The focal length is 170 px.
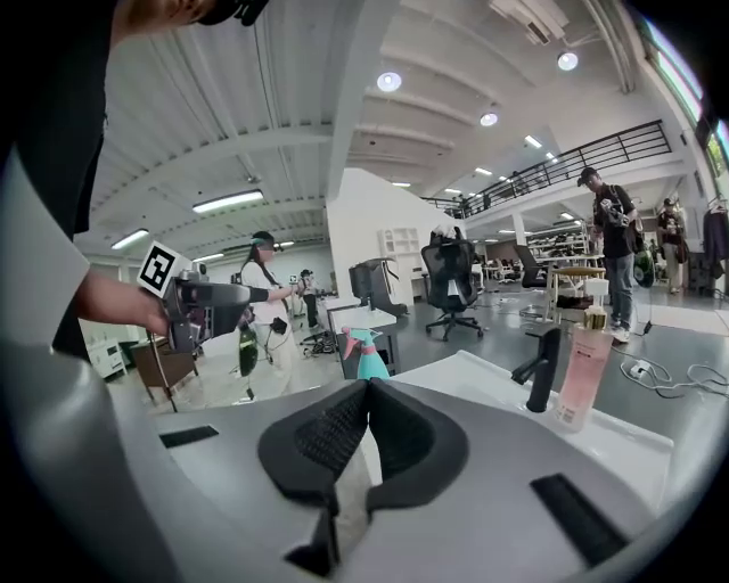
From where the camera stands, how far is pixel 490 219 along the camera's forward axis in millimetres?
5330

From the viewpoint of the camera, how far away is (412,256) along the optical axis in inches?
168.33

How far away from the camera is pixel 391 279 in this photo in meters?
2.959

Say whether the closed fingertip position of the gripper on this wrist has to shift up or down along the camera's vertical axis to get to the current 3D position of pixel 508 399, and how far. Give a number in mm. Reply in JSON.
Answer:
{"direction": "down", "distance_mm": 188}

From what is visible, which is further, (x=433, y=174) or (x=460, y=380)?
(x=433, y=174)

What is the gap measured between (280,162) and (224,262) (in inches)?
156.63

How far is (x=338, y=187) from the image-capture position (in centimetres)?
267.2

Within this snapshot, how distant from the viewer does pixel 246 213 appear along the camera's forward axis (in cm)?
311.9

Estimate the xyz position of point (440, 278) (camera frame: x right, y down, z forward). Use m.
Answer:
(0.762, -0.168, 1.720)

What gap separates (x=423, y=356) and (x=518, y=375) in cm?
142.4

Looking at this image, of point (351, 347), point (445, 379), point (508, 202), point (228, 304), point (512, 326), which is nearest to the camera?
point (228, 304)

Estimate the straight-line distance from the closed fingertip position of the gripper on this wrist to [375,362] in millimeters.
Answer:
292

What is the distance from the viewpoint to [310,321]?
14.963 ft

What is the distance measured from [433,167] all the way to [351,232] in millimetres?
6844

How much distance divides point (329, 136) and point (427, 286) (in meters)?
2.145

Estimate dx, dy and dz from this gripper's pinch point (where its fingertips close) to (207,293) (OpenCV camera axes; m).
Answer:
(-0.204, -0.055, 0.075)

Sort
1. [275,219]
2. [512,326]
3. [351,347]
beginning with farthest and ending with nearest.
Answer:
1. [275,219]
2. [512,326]
3. [351,347]

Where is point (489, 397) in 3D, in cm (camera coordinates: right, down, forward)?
(28.9, 24.5, 32.4)

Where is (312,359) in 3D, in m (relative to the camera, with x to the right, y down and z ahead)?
(-0.859, 1.022, 2.568)

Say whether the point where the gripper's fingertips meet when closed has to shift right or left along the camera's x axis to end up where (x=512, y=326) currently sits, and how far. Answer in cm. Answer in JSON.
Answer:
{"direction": "right", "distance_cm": 176.9}

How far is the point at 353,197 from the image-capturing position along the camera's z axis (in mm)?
3631

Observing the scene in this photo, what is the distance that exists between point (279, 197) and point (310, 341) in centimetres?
295.0

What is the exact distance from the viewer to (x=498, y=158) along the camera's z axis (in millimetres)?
4682

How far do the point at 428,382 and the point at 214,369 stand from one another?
353.2 cm

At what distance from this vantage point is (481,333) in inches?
65.49

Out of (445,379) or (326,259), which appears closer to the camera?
(445,379)

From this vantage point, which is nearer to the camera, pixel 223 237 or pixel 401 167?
pixel 223 237
